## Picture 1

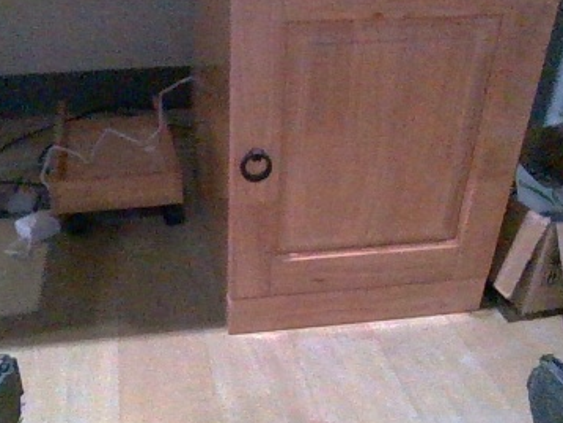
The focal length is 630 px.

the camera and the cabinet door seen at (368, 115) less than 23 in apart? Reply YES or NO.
NO.
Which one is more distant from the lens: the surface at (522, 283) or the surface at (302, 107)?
The surface at (522, 283) sits farther back.
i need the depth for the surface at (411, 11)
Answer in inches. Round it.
Around 31 in.
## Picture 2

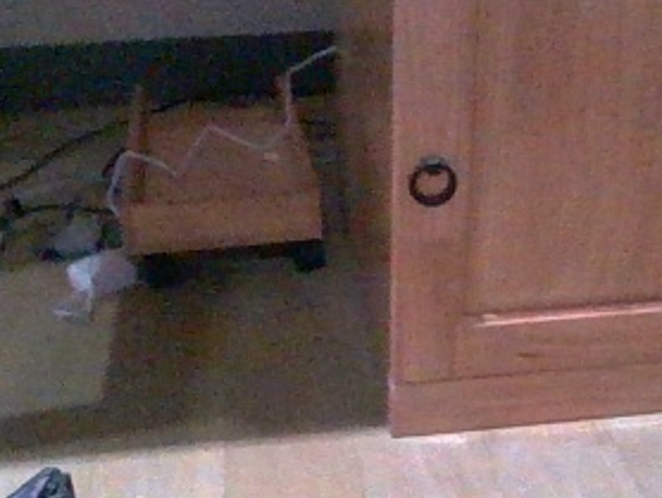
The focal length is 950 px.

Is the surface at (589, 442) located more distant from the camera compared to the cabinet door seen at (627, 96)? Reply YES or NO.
YES.
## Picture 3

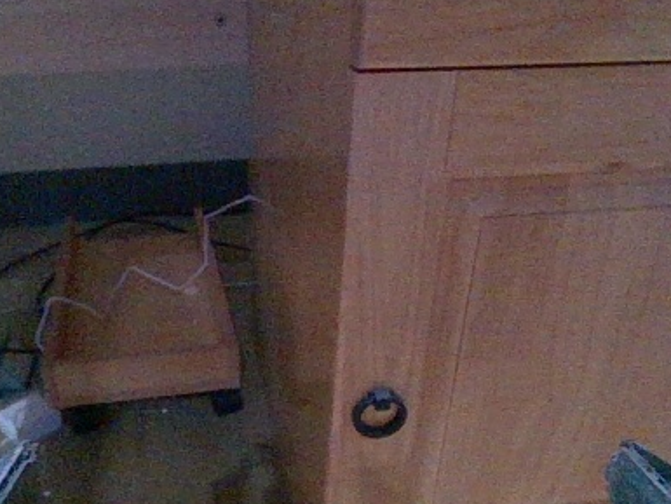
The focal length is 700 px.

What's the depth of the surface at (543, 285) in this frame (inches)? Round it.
Estimated at 18 in.
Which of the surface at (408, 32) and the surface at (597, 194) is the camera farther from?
The surface at (597, 194) is more distant.
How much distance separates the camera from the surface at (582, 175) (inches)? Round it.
Approximately 17 in.
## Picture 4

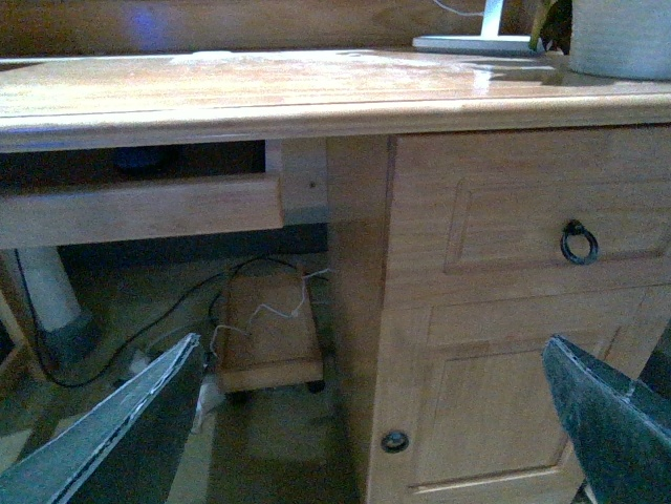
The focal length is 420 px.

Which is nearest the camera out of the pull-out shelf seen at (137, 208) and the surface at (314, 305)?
Closer: the pull-out shelf seen at (137, 208)
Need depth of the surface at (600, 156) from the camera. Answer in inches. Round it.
Its depth is about 15 in.
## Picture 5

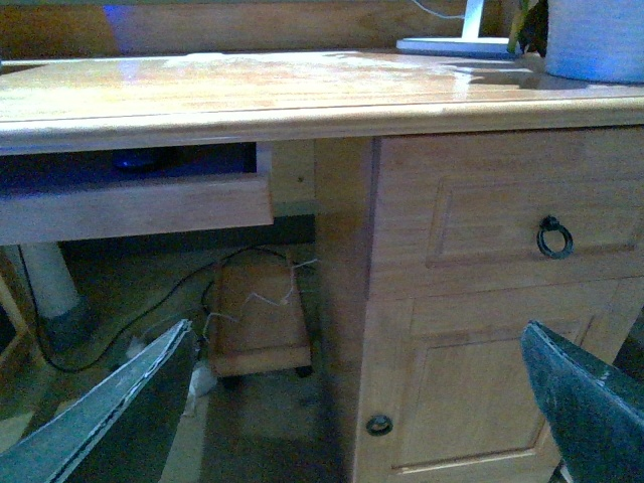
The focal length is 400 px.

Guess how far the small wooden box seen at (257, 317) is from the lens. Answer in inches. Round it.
42 in.
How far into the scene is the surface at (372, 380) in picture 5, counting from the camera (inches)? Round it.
Estimated at 21 in.
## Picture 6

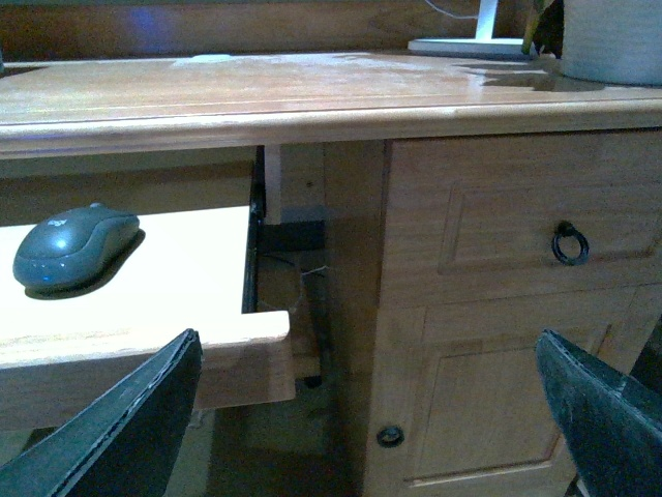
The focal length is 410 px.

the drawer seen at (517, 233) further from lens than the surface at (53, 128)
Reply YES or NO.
YES.
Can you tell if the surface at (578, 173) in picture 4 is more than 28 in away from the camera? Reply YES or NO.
NO.
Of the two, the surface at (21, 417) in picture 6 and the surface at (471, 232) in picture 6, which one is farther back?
That would be the surface at (471, 232) in picture 6.
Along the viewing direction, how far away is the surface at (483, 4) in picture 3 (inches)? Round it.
It's about 15 in away.
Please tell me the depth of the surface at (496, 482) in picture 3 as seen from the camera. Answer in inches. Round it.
It's roughly 21 in from the lens.
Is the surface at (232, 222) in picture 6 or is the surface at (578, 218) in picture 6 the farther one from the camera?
That would be the surface at (578, 218) in picture 6.
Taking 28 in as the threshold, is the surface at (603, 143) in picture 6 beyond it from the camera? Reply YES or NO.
NO.
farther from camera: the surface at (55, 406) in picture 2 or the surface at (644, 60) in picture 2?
It's the surface at (55, 406) in picture 2.
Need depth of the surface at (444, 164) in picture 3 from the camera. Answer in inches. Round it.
Roughly 16 in from the viewpoint.
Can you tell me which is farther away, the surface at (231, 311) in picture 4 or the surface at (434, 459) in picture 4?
That's the surface at (231, 311) in picture 4.
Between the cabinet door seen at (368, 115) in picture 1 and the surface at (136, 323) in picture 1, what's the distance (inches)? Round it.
The distance is about 19 in.
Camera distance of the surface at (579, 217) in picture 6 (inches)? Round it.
I'd estimate 17 in.
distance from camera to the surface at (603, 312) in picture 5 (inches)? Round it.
I'd estimate 21 in.
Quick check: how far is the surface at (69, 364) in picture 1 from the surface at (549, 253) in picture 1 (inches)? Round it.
27 in
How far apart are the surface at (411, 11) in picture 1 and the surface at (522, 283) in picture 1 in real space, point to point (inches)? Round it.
About 17 in apart.
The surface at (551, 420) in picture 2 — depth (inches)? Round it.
Somewhere near 37 in.
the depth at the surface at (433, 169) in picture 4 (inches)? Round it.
That's 15 in.
